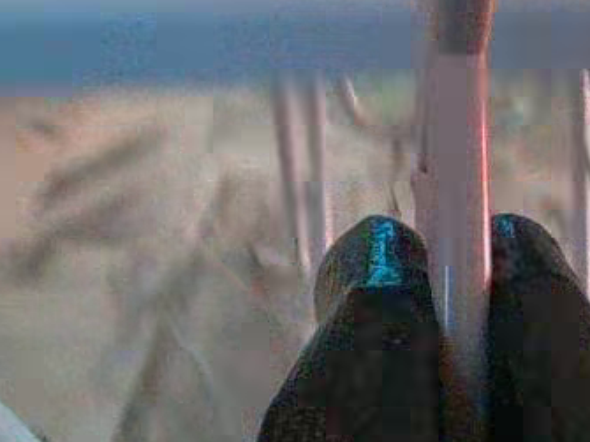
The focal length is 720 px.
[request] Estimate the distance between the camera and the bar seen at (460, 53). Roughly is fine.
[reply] 0.08 m
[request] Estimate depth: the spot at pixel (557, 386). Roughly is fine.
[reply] 0.06 m
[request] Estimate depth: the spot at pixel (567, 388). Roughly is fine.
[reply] 0.06 m
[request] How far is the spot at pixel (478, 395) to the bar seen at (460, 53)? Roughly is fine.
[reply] 0.04 m
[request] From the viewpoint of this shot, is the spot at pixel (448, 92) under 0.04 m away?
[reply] No
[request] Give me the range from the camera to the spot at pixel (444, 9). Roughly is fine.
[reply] 0.08 m
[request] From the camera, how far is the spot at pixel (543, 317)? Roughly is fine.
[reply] 0.07 m
